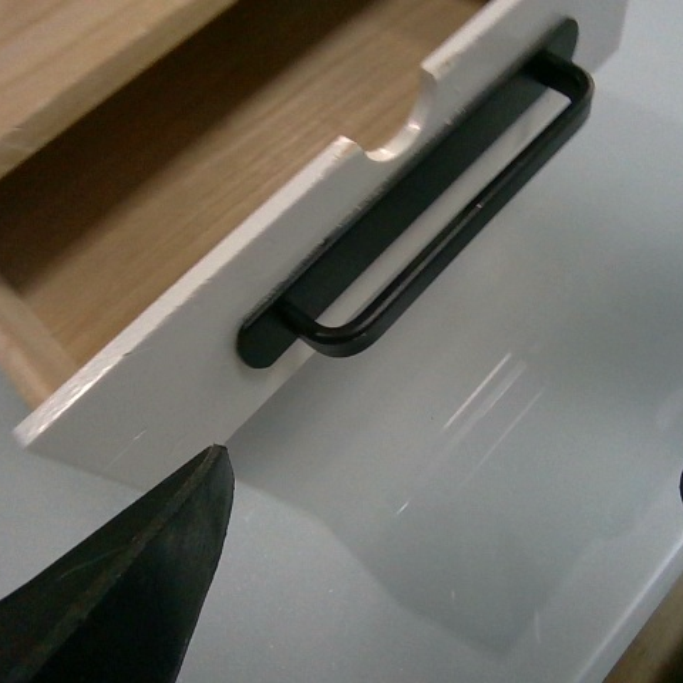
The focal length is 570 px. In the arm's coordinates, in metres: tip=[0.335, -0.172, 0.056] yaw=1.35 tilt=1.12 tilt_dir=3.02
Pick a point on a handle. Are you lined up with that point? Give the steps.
Handle: at (286, 320)
Where the gripper would land if it went straight down: (499, 636)
Error right in the picture ≈ -0.063 m
Error up in the picture ≈ 0.083 m
Picture right, in the arm's axes = (cos(yaw), sin(yaw)) = (cos(1.35), sin(1.35)) = (0.219, 0.976)
Picture up, in the arm's axes = (-sin(yaw), cos(yaw)) = (-0.976, 0.219)
Move = error right × picture right + error up × picture up = -0.063 × (0.219, 0.976) + 0.083 × (-0.976, 0.219) = (-0.095, -0.043) m
New position = tip + move = (0.335, -0.172) + (-0.095, -0.043) = (0.240, -0.215) m
Distance to move = √((-0.095)² + (-0.043)²) = 0.104 m
Lined up (within 0.02 m)? 0.104 ≥ 0.02, so no
